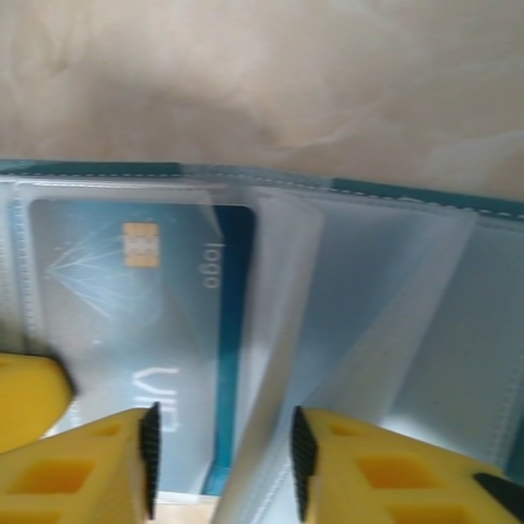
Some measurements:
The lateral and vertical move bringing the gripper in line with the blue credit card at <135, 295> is 2.2 cm left and 2.1 cm up.
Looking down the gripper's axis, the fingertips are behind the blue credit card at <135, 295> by 2.3 cm.
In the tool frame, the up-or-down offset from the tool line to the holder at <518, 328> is 2.6 cm up.
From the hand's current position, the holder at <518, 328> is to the right.
